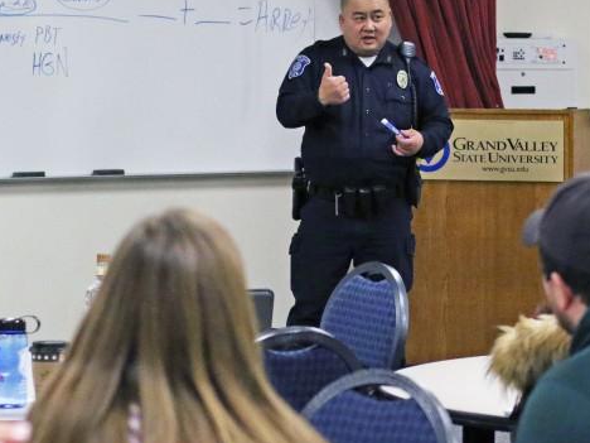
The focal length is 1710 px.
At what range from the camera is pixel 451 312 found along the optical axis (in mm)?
7660

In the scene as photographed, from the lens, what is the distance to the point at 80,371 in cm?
204

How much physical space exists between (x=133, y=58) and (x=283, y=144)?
0.81 metres

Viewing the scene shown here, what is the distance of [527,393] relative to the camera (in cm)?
338

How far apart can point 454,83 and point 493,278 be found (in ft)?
3.03

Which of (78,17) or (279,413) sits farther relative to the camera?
(78,17)

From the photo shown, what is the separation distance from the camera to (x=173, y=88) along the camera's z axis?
7528mm

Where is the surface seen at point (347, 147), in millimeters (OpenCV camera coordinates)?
(197, -280, 6434)

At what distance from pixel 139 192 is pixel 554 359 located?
4434 millimetres

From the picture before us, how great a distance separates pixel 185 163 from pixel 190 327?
5.65m

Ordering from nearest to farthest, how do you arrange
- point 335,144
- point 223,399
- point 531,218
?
point 223,399, point 531,218, point 335,144

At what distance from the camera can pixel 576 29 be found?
8.30 m

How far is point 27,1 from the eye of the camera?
23.6 feet

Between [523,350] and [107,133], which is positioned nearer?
[523,350]

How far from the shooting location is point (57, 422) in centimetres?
199

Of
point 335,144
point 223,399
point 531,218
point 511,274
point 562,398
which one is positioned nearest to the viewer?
point 223,399

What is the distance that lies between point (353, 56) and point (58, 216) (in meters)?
1.62

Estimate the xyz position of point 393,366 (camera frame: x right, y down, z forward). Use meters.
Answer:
(0.27, 0.40, 4.69)

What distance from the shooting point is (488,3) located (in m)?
7.92

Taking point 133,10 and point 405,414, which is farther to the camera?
point 133,10

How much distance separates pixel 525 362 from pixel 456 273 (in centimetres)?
434

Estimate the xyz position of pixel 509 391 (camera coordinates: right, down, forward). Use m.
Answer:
(0.49, 0.39, 3.88)

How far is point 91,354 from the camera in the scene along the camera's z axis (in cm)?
202
